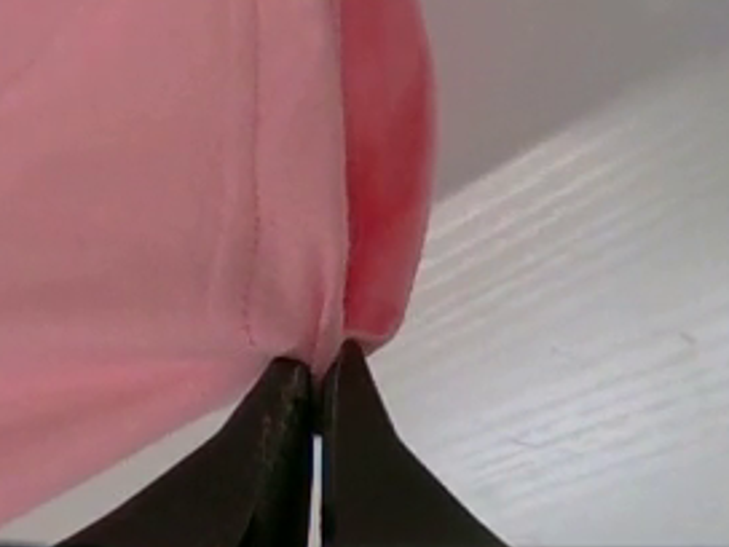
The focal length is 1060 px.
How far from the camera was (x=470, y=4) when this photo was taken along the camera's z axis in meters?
0.23

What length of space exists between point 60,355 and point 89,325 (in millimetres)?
14

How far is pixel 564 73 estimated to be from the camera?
0.762ft

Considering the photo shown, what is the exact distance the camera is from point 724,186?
9.08 inches

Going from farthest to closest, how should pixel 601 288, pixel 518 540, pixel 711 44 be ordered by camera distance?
pixel 518 540 > pixel 601 288 > pixel 711 44

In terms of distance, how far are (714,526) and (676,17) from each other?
127 mm

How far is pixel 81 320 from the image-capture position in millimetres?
274

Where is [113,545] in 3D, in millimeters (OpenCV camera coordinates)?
(-19, 20, 80)

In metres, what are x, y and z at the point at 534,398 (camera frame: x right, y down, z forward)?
(0.043, 0.031, 0.267)

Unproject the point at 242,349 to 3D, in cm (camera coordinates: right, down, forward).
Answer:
(-3.0, 1.8, 25.8)

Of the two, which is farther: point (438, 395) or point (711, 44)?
point (438, 395)

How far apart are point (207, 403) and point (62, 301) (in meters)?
0.05

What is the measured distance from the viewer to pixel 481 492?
0.28 metres

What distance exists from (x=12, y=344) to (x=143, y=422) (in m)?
0.04

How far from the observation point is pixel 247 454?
4.04 inches

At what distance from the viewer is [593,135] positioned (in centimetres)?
23.6

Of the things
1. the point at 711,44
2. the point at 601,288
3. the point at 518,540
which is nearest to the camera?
the point at 711,44

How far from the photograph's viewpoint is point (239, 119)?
0.788 feet

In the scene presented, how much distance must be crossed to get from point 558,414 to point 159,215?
0.11 meters

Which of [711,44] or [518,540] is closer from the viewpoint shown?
[711,44]

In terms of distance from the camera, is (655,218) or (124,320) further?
(124,320)

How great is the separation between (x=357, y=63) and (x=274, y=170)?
0.105 ft

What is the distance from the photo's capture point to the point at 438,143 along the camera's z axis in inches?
9.73
